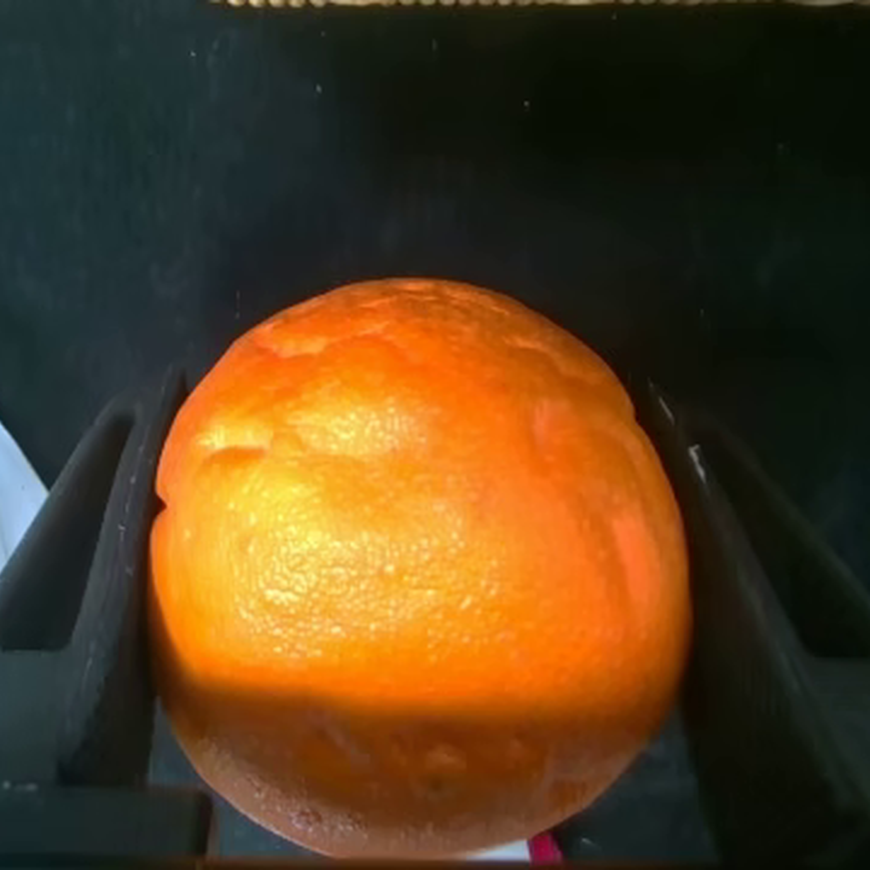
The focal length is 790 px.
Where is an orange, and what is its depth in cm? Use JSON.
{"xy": [424, 557], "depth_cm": 7.6}
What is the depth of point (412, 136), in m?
0.117
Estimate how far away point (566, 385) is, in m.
0.090
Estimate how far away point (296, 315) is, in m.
0.098
